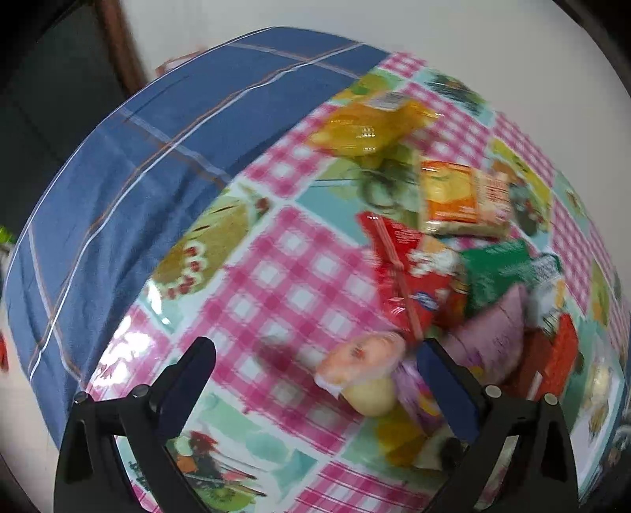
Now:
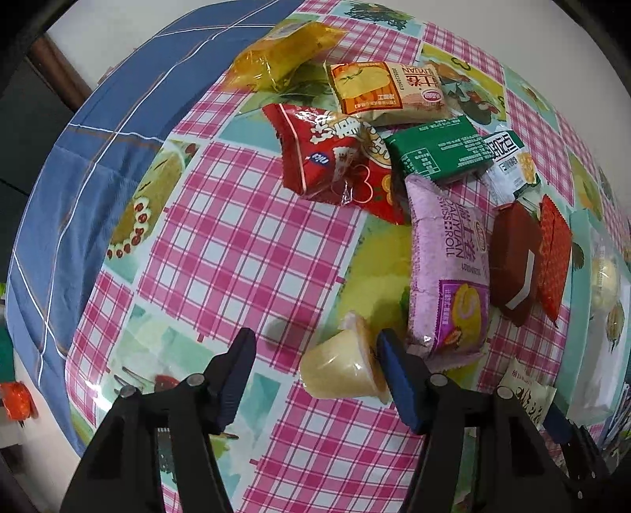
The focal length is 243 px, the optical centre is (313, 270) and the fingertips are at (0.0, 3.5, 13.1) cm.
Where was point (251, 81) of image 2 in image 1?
[338, 147]
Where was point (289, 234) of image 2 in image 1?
[358, 335]
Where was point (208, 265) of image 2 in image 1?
[266, 344]
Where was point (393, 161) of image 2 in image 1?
[467, 286]
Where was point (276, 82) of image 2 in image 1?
[364, 157]
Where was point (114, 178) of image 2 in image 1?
[164, 202]
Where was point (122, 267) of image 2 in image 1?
[163, 312]
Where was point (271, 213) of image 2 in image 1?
[342, 309]
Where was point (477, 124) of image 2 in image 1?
[526, 236]
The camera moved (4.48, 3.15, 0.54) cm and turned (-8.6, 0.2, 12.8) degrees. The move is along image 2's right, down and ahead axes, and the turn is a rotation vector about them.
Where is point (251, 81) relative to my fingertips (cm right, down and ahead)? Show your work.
In image 1: (338, 147)
Lens distortion: too large to triangulate
Depth ≈ 14.3 cm
Right of the camera ≈ -4.9 cm
Down from the camera ≈ -14.8 cm
From the fingertips = (right, down, depth) - fingertips = (-4.9, -14.8, 14.3) - (0.0, 3.5, 13.1) = (-4.9, -18.3, 1.2) cm
If I closed now, would that point be between the fingertips? no
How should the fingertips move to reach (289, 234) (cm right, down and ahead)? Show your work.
In image 1: (358, 335)
Lens distortion: small
Corrected for the turn = (358, 335) rotated by (8.6, -0.2, -12.8) degrees = (365, 286)
Parallax in x = 365 - 289 = 76 px
Pixels from centre = 365 - 313 = 52 px
Depth = (focal length * move right - pixels from centre * move ahead) / parallax = (243 * 4.48 - 52 * 0.54) / 76 = (1088.64 - 28.08) / 76 = 1060.56 / 76 = 14.0 cm
Right of the camera = (x - centre x) * depth / focal length = (289 - 313) * 14.0 / 243 = -1.4 cm
Down from the camera = (y - centre y) * depth / focal length = (234 - 270) * 14.0 / 243 = -2.1 cm
From the fingertips = (right, down, depth) - fingertips = (-1.4, -2.1, 14.0) - (0.0, 3.5, 13.1) = (-1.4, -5.6, 0.9) cm
If I closed now, would that point be between the fingertips? no
